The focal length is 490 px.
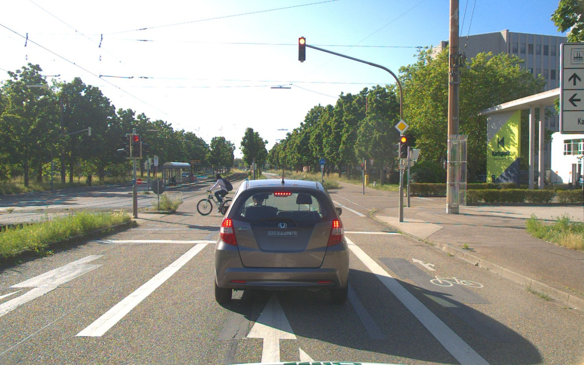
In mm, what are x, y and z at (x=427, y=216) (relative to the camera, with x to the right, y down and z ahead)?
(5558, 1482, 20855)

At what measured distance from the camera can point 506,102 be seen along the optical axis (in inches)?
1869

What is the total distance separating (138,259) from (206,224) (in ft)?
24.5

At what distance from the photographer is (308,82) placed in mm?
22014

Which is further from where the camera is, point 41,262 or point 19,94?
point 19,94

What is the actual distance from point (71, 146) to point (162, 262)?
206 feet

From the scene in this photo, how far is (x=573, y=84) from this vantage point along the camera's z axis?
33.4ft

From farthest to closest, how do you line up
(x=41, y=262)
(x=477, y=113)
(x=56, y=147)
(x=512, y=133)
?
(x=56, y=147), (x=477, y=113), (x=512, y=133), (x=41, y=262)

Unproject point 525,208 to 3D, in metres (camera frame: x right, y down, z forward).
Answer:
(12.68, 1.55, 27.26)

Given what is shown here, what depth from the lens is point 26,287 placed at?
274 inches

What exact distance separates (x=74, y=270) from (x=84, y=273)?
0.97ft

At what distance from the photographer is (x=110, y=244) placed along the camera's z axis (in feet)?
38.3

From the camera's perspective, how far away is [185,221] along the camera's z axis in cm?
1767

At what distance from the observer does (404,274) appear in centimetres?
821

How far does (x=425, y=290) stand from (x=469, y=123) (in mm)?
54206

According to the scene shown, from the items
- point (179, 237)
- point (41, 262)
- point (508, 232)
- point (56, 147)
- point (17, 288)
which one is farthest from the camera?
point (56, 147)

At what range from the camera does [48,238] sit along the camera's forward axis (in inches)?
412

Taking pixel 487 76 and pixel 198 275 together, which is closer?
pixel 198 275

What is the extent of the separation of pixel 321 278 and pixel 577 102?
7.65 metres

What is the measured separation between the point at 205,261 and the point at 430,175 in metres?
42.9

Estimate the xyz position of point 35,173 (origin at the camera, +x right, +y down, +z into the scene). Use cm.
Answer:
(-3619, -75, 6804)

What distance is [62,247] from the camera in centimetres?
1070

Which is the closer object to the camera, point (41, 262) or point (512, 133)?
point (41, 262)
